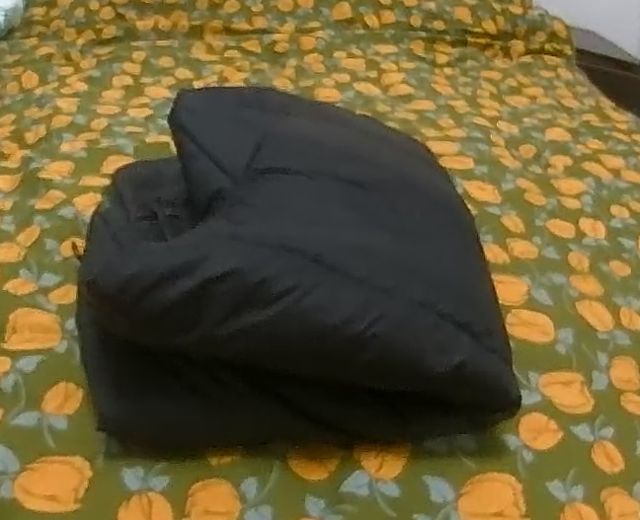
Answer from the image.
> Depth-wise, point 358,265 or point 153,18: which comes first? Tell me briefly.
Point 358,265, I think.
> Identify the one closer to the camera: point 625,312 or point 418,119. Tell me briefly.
point 625,312
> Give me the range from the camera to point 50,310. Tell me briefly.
475 mm, roughly.
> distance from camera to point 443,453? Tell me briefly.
Estimated at 411 mm.
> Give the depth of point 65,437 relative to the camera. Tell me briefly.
384 mm, roughly.
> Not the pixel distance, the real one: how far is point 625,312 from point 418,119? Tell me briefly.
Just about 451 mm.
